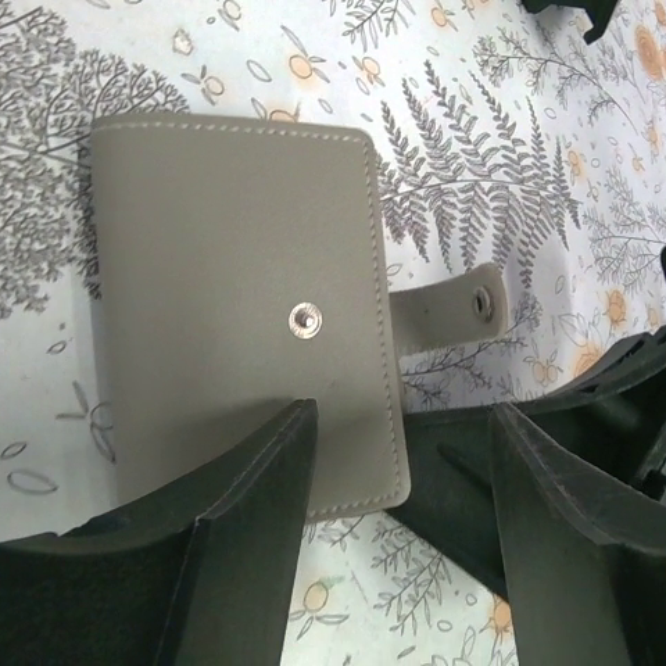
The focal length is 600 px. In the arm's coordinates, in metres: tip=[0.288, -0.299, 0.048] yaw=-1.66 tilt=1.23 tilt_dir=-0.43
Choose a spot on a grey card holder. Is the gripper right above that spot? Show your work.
Grey card holder: pixel (251, 311)
Where the gripper would land: (305, 423)
Offset right in the image ≈ -0.032 m
Offset up in the image ≈ 0.024 m
Image right, in the arm's axes = (cos(yaw), sin(yaw)) = (cos(-1.66), sin(-1.66)) = (-0.089, -0.996)
Image up, in the arm's axes = (-sin(yaw), cos(yaw)) = (0.996, -0.089)
Move = offset right · image right + offset up · image up = -0.032 · (-0.089, -0.996) + 0.024 · (0.996, -0.089) = (0.027, 0.030) m
Target = tip + move = (0.288, -0.299) + (0.027, 0.030) = (0.315, -0.269) m
Length of the move = √(0.027² + 0.030²) = 0.040 m
Lined up (within 0.02 m)? 0.040 ≥ 0.02, so no
